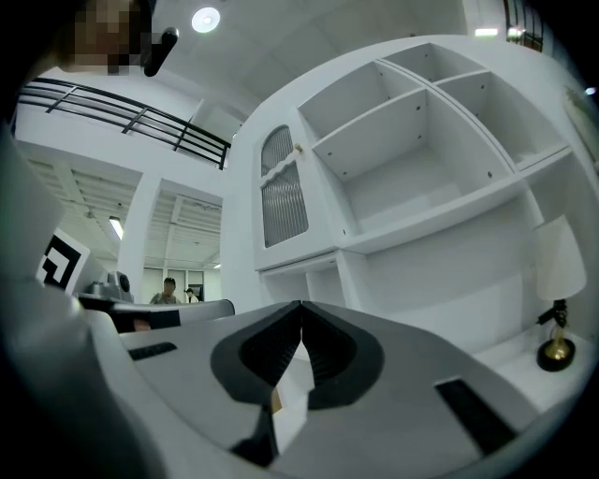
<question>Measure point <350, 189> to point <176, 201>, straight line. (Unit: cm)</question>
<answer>225.2</answer>
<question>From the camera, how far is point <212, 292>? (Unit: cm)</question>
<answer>560.3</answer>
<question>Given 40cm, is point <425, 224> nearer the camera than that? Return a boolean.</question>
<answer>true</answer>
